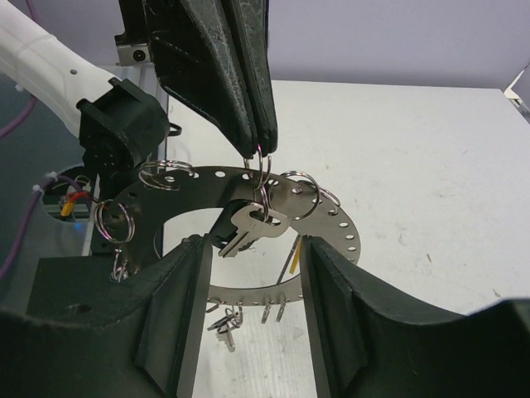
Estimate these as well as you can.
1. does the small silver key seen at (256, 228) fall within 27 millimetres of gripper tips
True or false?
True.
